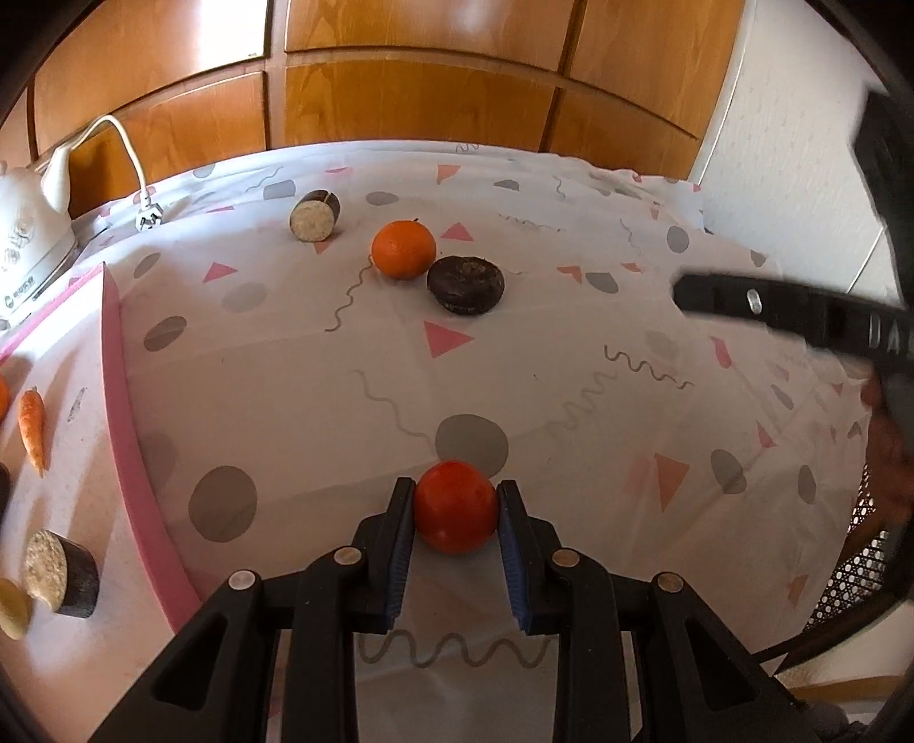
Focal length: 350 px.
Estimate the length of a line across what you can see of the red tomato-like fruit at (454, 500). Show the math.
Real span ≈ 3.1 cm
Opposite edges: (450, 460), (461, 554)
Span in the image = √((461 − 450)² + (554 − 460)²) = 95 px
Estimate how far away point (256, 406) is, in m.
0.136
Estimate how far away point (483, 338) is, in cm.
18.4
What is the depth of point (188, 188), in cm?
27.1
